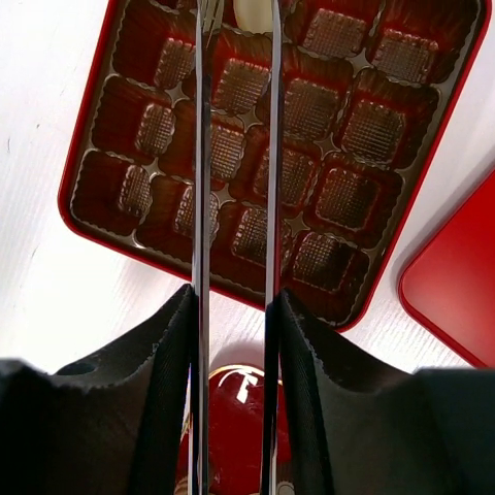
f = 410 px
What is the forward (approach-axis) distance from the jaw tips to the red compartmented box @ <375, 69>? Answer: 10.7 centimeters
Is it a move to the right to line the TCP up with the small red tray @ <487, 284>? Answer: yes
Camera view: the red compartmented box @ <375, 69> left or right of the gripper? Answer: right
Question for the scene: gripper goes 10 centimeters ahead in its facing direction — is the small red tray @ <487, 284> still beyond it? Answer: no
